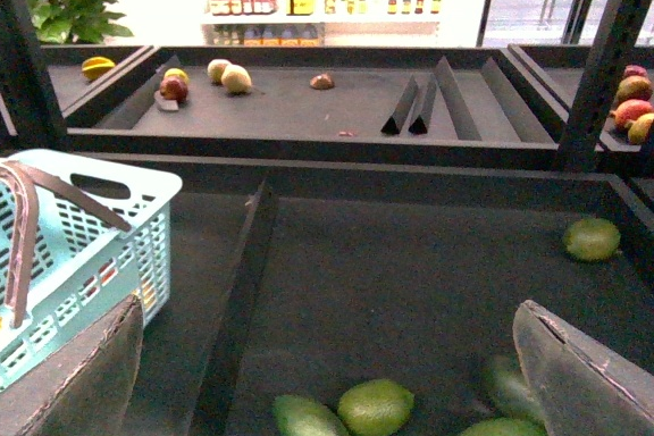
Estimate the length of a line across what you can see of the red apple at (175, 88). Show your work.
True span ≈ 8.0 cm
Edges: (160, 84), (187, 92)
Apparent span = √((187 - 160)² + (92 - 84)²) = 28 px
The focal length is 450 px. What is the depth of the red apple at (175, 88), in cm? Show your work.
Distance = focal length × true span / apparent span = 450 × 8.0 / 28 = 128.6 cm
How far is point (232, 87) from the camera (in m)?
1.361
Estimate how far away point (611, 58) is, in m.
0.709
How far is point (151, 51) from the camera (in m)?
1.539
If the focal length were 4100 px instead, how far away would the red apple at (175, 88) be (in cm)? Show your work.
Distance = focal length × true span / apparent span = 4100 × 8.0 / 28 = 1171.4 cm
